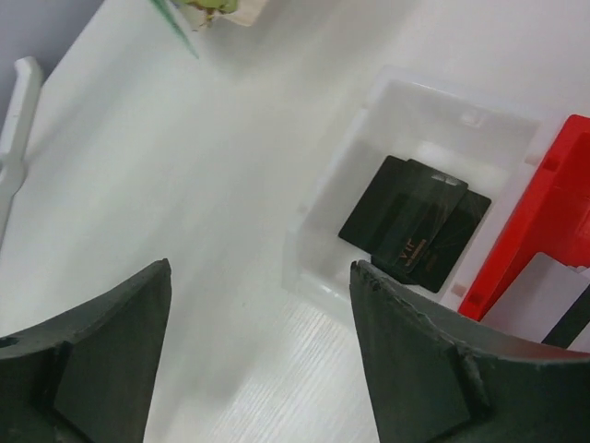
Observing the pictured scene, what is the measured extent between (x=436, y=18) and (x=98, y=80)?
16.66 inches

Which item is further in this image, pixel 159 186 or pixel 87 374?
pixel 159 186

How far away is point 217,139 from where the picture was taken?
424 millimetres

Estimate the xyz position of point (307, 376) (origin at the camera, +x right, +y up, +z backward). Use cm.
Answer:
(0.9, -12.4, -32.0)

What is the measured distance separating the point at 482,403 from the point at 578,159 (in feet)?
0.84

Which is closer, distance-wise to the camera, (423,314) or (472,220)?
(423,314)

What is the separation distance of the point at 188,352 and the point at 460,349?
329 millimetres

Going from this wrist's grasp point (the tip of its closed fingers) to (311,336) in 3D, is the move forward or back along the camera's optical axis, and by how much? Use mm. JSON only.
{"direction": "forward", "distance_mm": 181}

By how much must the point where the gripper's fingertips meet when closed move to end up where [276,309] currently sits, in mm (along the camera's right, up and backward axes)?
(-3, -59, -197)

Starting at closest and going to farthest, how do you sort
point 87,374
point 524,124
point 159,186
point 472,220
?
1. point 87,374
2. point 524,124
3. point 472,220
4. point 159,186

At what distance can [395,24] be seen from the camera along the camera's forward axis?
396 mm

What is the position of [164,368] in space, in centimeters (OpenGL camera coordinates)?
(-12.2, -13.7, -36.2)

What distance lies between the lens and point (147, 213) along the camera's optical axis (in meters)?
0.42

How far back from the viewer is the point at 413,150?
35.0 cm

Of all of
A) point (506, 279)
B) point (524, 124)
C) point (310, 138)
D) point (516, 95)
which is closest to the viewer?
point (524, 124)

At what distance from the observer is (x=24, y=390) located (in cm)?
5.6

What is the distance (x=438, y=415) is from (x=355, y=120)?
0.25 m

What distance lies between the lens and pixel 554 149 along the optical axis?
9.77 inches

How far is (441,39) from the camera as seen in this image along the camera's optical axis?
37.5 cm

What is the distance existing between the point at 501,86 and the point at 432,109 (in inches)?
3.47

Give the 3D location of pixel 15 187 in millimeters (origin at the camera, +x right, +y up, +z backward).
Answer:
(-376, 45, -504)

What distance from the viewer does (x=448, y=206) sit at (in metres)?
0.33

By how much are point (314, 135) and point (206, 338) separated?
216 millimetres

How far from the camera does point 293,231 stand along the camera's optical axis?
0.30m

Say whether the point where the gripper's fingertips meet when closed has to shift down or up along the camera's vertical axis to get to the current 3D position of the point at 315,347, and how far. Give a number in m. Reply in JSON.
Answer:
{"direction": "down", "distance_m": 0.085}

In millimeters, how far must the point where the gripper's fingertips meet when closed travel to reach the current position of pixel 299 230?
153

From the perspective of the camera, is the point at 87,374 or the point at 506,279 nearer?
the point at 87,374
